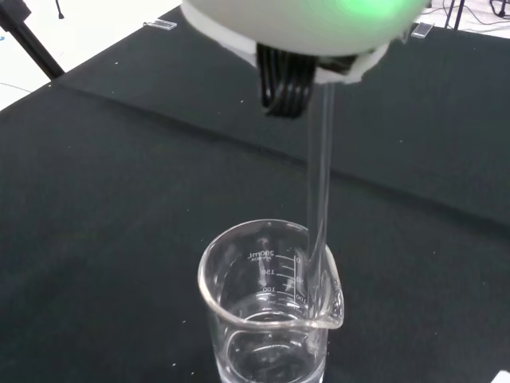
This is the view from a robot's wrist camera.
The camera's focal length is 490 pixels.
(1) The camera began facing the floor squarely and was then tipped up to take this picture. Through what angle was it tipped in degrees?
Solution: 48
